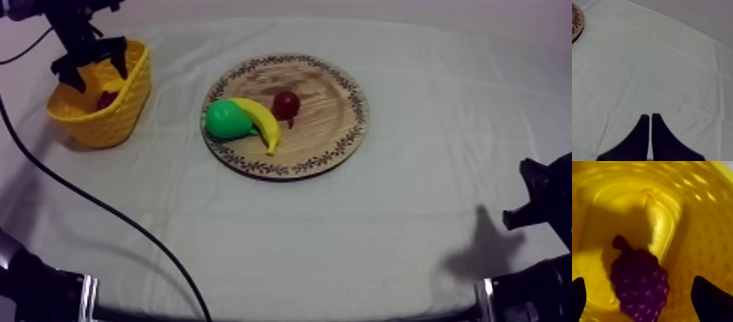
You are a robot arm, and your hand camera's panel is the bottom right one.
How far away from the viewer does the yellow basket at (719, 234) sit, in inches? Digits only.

6.4

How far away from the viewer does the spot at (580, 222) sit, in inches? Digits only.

7.2

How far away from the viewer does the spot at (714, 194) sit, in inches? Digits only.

5.9

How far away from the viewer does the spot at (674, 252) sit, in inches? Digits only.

8.4

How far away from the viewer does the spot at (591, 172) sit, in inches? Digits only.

5.9

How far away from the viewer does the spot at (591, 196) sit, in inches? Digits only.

7.0

